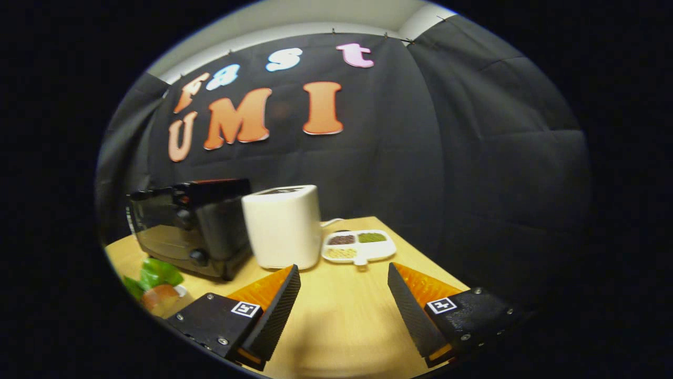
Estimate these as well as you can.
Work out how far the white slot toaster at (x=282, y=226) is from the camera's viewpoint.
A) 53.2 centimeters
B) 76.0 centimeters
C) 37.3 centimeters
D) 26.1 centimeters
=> D
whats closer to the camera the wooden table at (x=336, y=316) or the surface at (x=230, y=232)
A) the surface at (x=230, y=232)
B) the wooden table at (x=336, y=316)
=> B
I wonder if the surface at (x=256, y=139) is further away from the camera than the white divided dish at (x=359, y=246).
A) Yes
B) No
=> A
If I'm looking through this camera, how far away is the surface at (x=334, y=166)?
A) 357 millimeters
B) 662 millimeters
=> B
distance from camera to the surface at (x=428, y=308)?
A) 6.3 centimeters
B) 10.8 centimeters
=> A
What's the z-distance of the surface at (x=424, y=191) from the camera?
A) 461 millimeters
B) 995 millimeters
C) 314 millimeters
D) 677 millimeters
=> D
